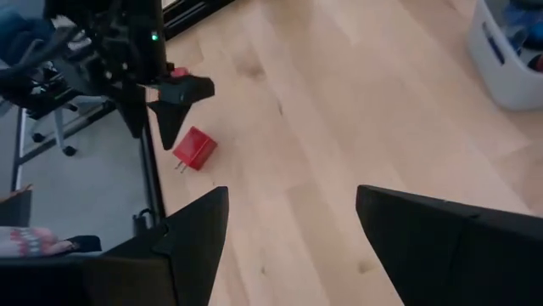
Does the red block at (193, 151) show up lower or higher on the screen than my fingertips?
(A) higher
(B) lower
(A)

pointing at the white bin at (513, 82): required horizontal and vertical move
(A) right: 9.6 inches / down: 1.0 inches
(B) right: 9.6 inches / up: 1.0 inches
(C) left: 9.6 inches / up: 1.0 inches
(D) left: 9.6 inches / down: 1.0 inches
(B)

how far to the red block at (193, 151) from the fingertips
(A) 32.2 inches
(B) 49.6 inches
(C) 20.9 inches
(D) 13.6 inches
(D)

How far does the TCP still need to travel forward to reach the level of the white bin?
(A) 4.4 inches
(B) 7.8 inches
(B)

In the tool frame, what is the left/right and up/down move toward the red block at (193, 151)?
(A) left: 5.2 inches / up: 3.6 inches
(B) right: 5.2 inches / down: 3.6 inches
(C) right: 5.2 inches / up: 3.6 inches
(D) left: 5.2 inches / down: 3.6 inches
(D)

